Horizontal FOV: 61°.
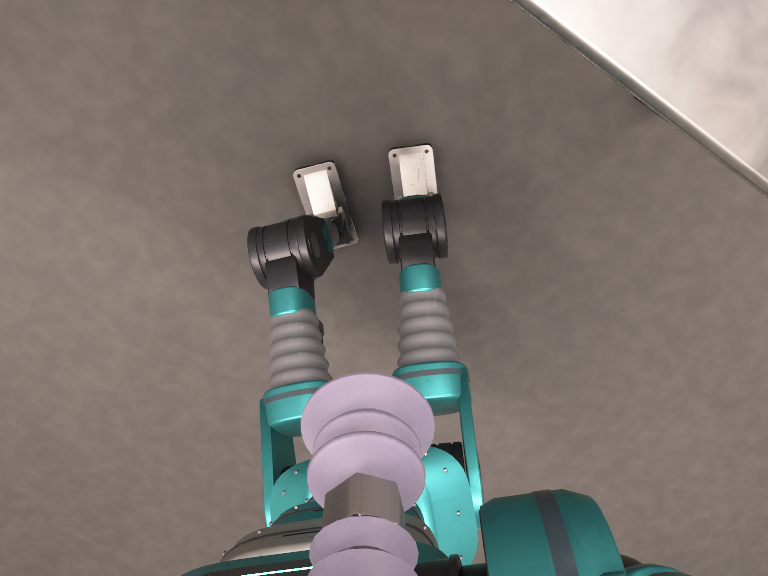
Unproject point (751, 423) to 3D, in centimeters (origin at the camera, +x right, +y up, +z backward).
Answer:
(94.9, -35.0, -169.2)

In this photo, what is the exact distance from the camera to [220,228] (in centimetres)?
145.7

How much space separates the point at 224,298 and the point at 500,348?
67.2 centimetres

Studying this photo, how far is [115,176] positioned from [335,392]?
1.43 meters

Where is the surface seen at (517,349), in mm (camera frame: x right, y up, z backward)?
(325, -150, -1596)

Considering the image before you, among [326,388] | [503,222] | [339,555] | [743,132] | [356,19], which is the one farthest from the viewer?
[503,222]

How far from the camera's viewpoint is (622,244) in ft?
4.79

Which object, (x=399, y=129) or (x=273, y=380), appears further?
(x=399, y=129)

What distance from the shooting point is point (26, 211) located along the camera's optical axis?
4.741ft

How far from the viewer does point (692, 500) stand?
5.974ft

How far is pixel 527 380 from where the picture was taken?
163.8 cm

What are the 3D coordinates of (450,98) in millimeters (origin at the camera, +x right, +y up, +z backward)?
(134, 381, -1317)

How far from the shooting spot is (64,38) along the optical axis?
1275mm

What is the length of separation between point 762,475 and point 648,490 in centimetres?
30.2

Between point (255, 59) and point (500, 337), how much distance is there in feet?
2.73

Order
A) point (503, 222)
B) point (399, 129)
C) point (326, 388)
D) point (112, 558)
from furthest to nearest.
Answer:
point (112, 558) > point (503, 222) > point (399, 129) > point (326, 388)

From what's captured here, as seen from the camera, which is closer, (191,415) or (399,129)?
(399,129)

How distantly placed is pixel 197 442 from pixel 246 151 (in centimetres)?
81.9

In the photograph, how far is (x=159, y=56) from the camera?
1288 mm

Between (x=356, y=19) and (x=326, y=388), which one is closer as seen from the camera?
(x=326, y=388)

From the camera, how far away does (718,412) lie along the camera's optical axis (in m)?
1.68

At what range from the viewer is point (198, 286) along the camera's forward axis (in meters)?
1.53

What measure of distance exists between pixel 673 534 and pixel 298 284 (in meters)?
1.52
